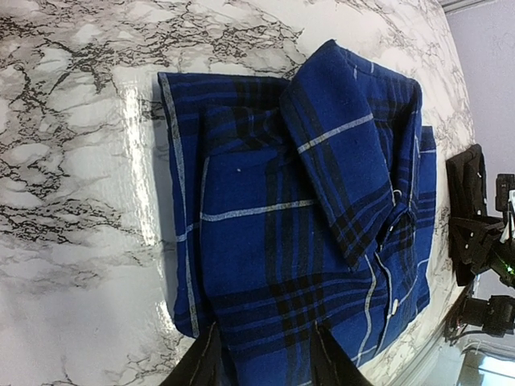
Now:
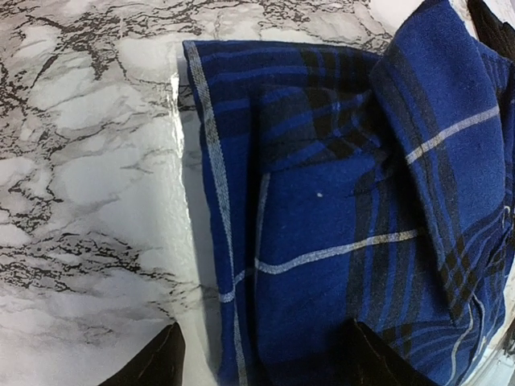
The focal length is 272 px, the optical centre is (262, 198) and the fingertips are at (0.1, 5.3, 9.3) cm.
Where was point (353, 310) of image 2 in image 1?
[270, 256]
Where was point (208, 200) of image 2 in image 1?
[171, 173]
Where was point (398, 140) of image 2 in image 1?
[292, 138]
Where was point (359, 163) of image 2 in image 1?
[266, 153]
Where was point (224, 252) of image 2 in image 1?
[180, 205]
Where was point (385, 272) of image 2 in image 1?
[290, 228]
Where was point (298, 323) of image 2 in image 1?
[231, 265]
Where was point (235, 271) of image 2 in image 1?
[187, 222]
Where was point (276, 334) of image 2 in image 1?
[216, 272]
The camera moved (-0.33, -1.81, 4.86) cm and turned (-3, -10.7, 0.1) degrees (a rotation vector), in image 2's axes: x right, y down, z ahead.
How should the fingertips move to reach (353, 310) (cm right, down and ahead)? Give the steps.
Same point in image 1: (270, 256)
Lens distortion: too large to triangulate
Depth ~ 8.9 cm
Right of the camera ~ 3.3 cm
Down from the camera ~ 4.1 cm
From the fingertips = (right, down, depth) - fingertips = (3.3, 4.1, 8.9) - (0.1, 5.3, 9.3) = (3.2, -1.2, -0.4) cm
Would closing now pinch that exact spot? maybe
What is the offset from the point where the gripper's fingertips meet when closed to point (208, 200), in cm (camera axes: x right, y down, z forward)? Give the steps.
Same point in image 1: (171, 173)
Lens distortion: small
With the camera's turn undone = (171, 173) rotated by (3, 10.7, -0.1) degrees = (224, 160)
Disparity in y = 160 - 200 = -40 px
Pixels from centre = 160 - 198 = -38 px
Depth = (focal length * move down - pixels from centre * move ahead) / disparity = (272 * (-1.81) - (-38) * 4.86) / (-40) = (-492.32 - (-184.68)) / (-40) = -307.64 / (-40) = 7.7 cm
Right of the camera = (x - centre x) * depth / focal length = (208 - 262) * 7.7 / 272 = -1.5 cm
Down from the camera = (y - centre y) * depth / focal length = (200 - 198) * 7.7 / 272 = 0.1 cm
From the fingertips = (right, down, depth) - fingertips = (-1.5, 0.1, 7.7) - (0.1, 5.3, 9.3) = (-1.6, -5.2, -1.6) cm
Would closing now pinch that exact spot? no
